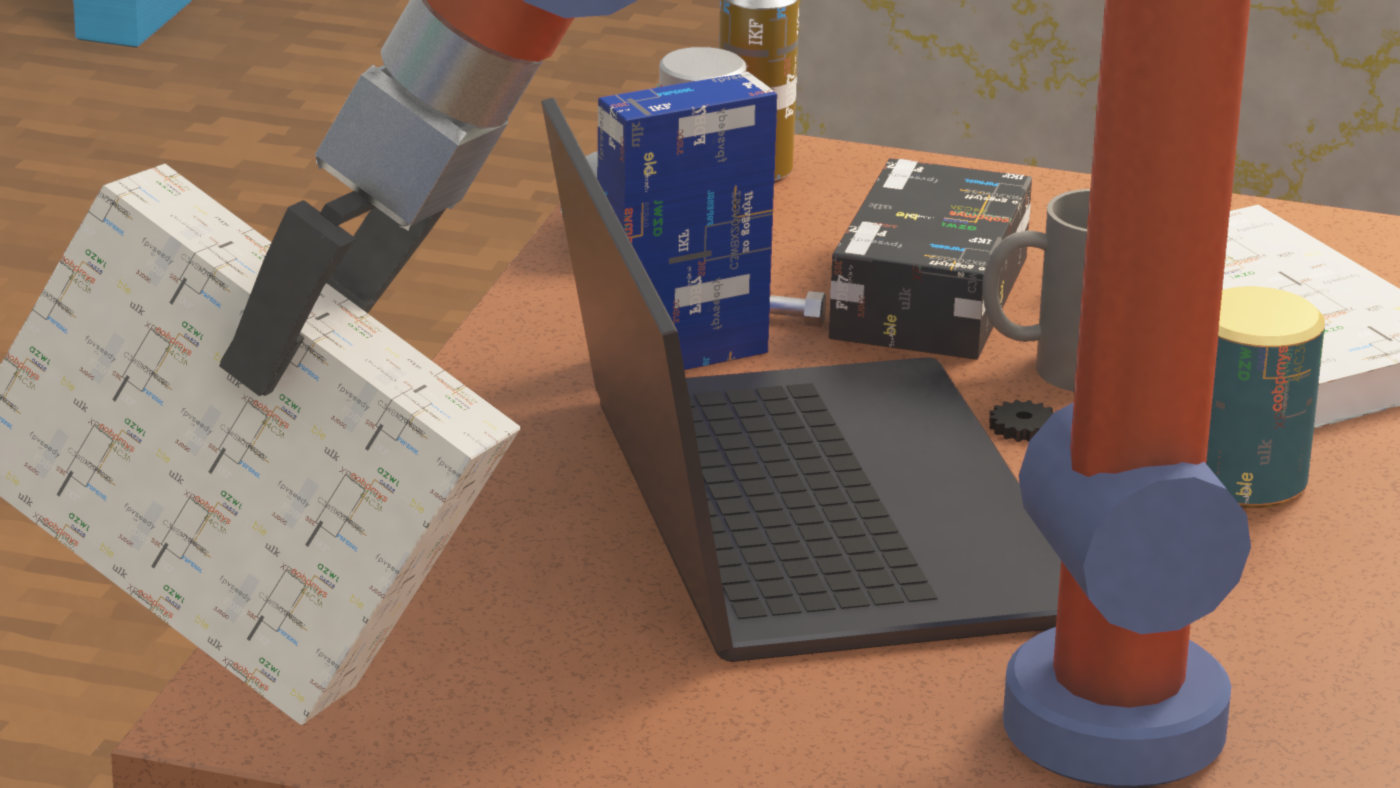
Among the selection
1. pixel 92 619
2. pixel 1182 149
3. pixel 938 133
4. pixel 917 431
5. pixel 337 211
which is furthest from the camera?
pixel 92 619

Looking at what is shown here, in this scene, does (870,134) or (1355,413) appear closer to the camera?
(1355,413)

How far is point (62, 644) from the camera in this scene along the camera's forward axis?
11.395ft

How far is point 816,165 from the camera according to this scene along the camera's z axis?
2.598m

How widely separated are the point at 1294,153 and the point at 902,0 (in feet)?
1.045

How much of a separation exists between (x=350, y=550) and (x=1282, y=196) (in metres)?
1.321

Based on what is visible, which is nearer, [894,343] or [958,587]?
[958,587]

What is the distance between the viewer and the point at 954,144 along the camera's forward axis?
2.921 metres

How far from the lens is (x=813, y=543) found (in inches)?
82.45

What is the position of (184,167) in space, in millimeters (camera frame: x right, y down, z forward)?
(-608, -267, 4455)

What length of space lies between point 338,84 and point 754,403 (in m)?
2.527

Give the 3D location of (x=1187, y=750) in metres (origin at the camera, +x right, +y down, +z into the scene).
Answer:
(0.245, 0.179, 1.899)

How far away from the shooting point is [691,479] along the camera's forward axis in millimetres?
1945

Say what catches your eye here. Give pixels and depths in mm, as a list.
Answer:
- box [227,469]: 1717 mm

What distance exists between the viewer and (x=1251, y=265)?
7.859ft

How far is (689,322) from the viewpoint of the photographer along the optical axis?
2.297m

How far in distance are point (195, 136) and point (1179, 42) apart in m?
2.919

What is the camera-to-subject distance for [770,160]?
2.275 meters
